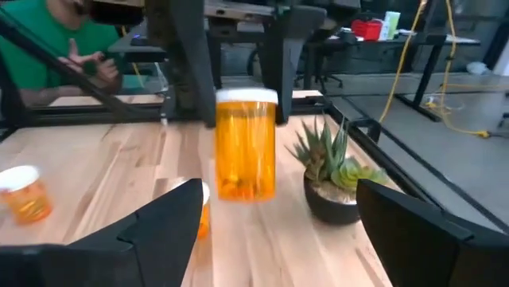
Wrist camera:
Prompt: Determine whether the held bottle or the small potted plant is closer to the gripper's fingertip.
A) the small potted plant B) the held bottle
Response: B

